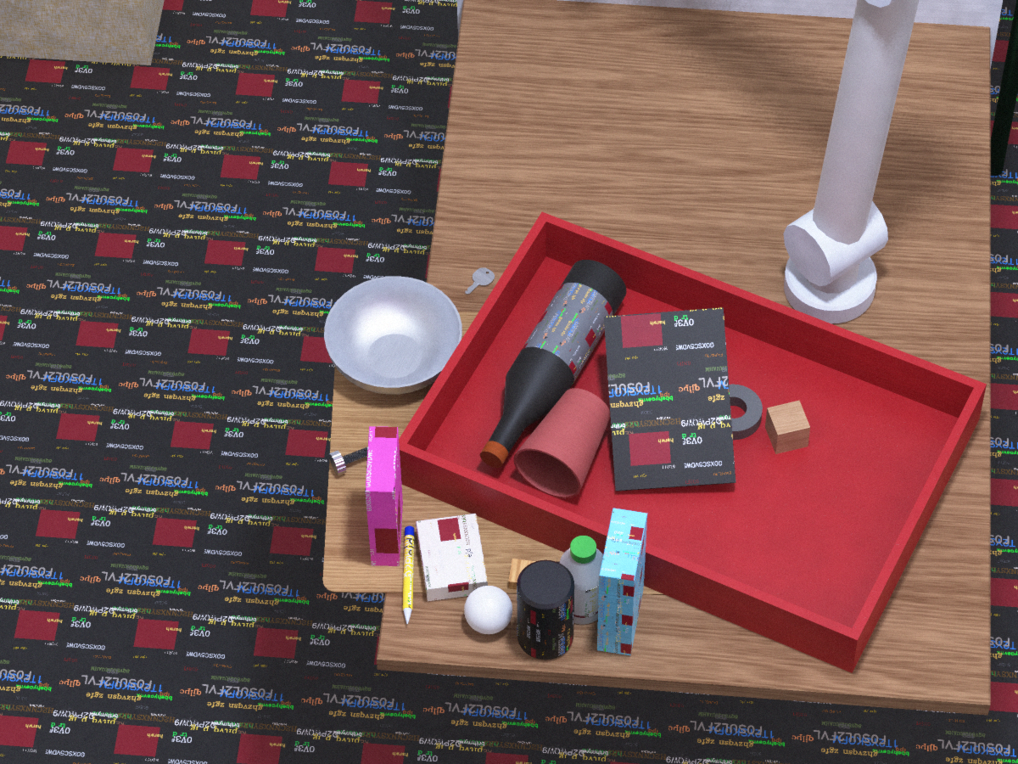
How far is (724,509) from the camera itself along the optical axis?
3.718m

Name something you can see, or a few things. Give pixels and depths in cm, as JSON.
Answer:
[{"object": "marker", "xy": [408, 572], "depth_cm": 366.0}, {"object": "key", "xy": [481, 279], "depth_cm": 392.4}]

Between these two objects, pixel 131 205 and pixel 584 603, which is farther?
pixel 131 205

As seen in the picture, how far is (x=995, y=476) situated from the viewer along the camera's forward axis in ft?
15.114

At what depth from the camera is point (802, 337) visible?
12.521 ft

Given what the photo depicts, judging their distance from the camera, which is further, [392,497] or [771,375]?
[771,375]

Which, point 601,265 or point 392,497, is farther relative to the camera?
point 601,265

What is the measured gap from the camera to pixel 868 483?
3.739 m

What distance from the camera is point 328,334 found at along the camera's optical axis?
382.4cm

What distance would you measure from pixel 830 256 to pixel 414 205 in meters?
1.267

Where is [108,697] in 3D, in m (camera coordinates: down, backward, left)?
(0.449, -4.401, 0.571)

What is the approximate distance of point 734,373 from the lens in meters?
3.835

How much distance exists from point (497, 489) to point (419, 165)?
55.09 inches

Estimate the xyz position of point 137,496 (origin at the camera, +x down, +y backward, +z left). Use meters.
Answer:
(0.170, -4.599, 0.553)

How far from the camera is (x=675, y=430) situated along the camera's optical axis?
3.722 metres

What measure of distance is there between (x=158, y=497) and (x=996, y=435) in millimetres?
1261

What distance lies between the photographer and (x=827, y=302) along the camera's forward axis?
3.859 m

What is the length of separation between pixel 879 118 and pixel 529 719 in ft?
3.908
